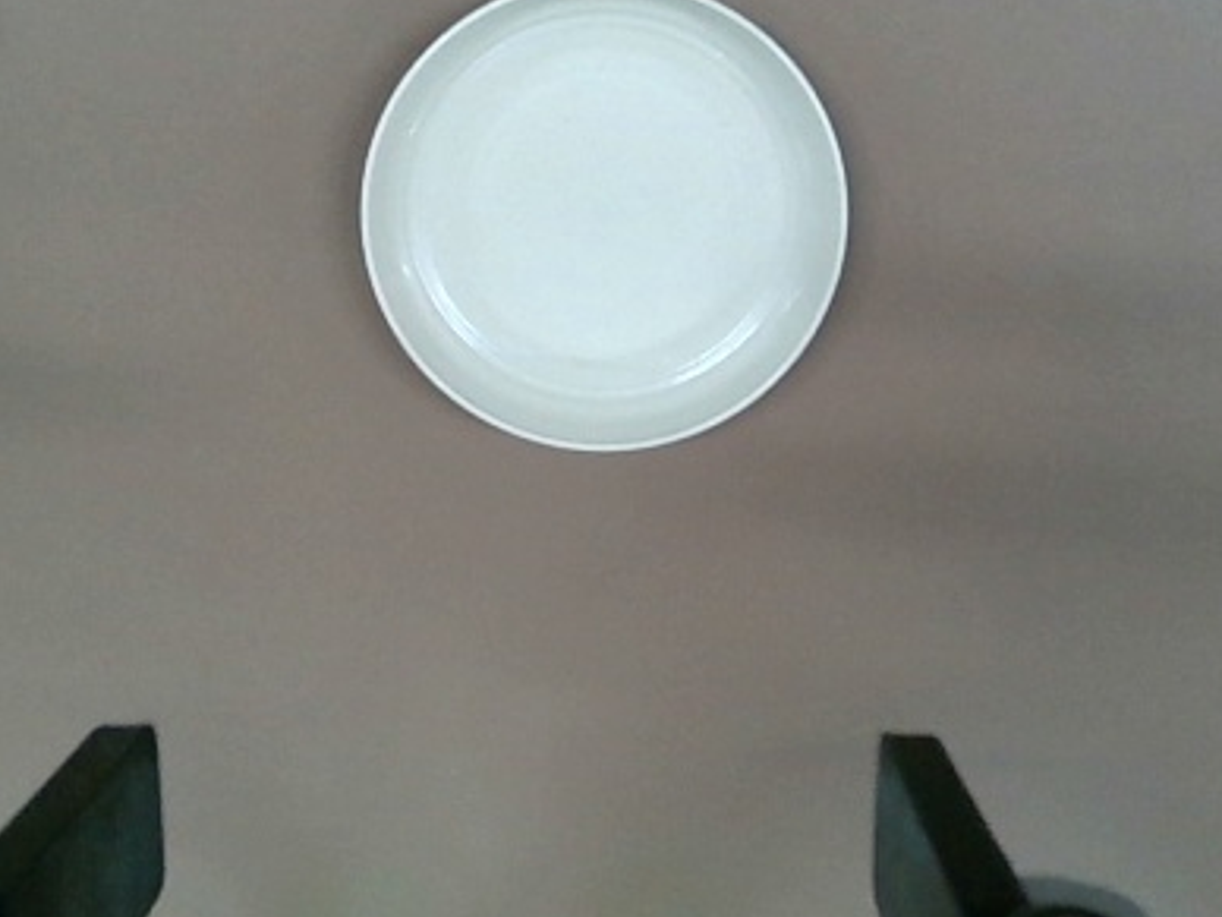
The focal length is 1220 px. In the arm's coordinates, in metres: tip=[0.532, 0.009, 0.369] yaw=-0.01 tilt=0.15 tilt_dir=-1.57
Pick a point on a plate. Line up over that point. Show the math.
Plate: pixel (606, 178)
Where the gripper would land: (573, 230)
Gap right in the image ≈ 0.015 m
Gap up in the image ≈ 0.022 m
Image right, in the arm's axes = (cos(yaw), sin(yaw)) = (cos(-0.01), sin(-0.01)) = (1.000, -0.010)
Image up, in the arm's axes = (-sin(yaw), cos(yaw)) = (0.010, 1.000)
Move = gap right × image right + gap up × image up = 0.015 × (1.000, -0.010) + 0.022 × (0.010, 1.000) = (0.015, 0.022) m
New position = tip + move = (0.532, 0.009) + (0.015, 0.022) = (0.547, 0.031) m
Distance to move = √(0.015² + 0.022²) = 0.027 m
Lined up to begin with (within 0.02 m)? 0.027 ≥ 0.02, so no
